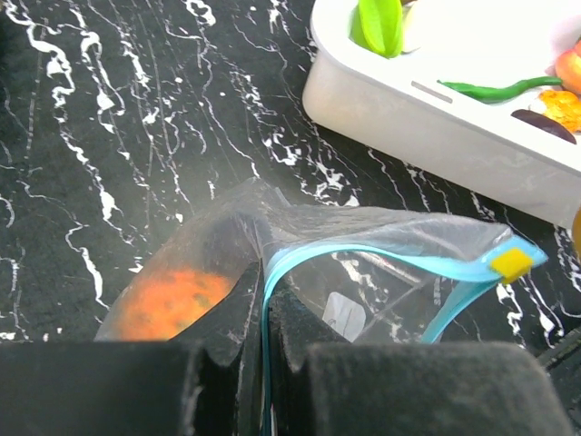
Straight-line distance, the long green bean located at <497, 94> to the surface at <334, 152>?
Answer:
Roughly 233mm in a straight line.
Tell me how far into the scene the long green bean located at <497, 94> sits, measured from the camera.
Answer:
Around 501mm.
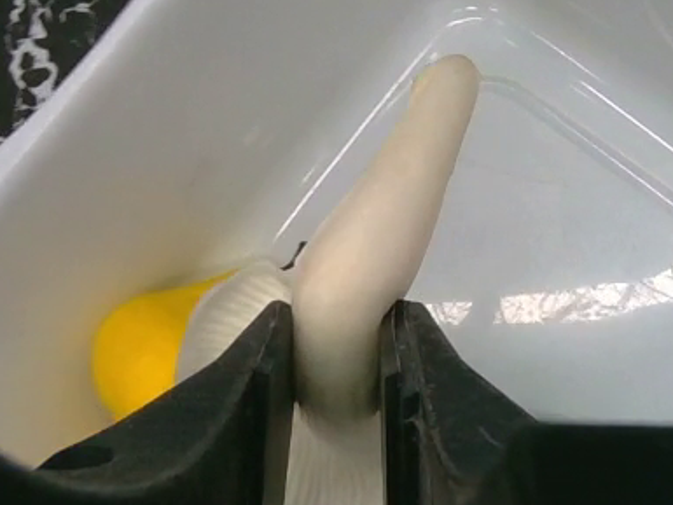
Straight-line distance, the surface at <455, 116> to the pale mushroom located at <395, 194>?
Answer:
Roughly 26mm in a straight line.
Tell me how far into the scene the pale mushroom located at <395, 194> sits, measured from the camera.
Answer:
Around 142mm.
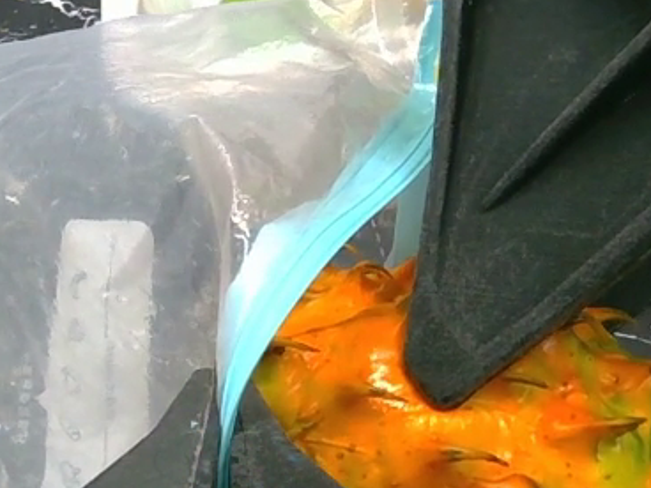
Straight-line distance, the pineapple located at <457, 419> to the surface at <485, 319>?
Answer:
Roughly 19mm in a straight line.
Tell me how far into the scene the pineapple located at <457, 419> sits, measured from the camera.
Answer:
Around 139mm.
